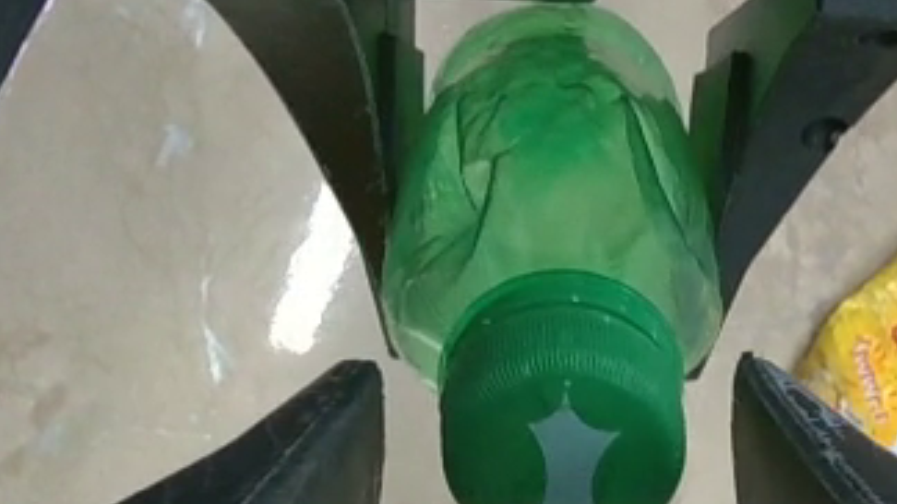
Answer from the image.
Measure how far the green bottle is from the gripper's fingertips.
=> 17 millimetres.
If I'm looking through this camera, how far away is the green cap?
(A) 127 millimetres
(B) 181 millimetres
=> A
